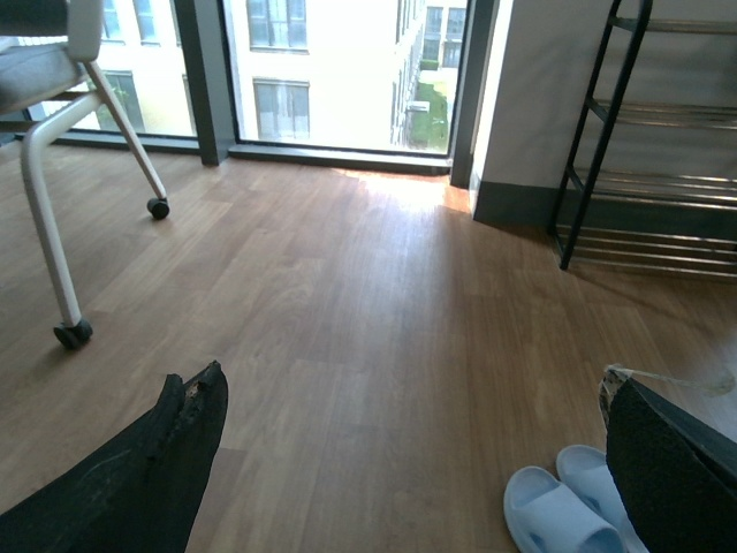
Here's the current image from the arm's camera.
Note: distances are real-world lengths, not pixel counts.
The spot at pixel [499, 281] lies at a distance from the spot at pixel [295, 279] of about 451 millimeters.
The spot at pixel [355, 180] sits 1508 millimeters from the camera.
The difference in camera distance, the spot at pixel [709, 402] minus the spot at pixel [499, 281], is -281 millimeters.
